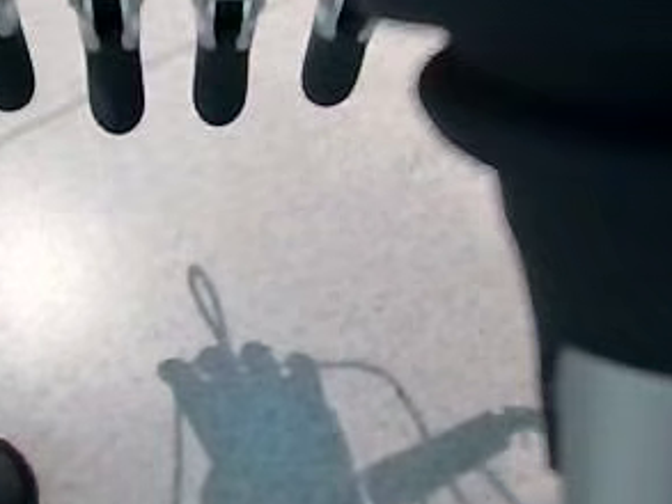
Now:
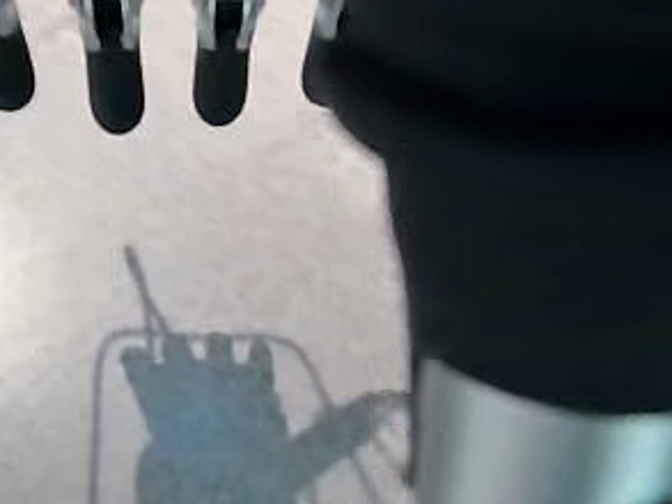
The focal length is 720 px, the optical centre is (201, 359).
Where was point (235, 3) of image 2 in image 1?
on the gripper
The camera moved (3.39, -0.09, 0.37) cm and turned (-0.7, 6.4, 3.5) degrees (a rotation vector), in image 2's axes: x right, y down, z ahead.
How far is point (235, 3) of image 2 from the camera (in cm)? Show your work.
In image 1: it moves with the camera, so can't triangulate
Depth by eye: about 16.3 cm
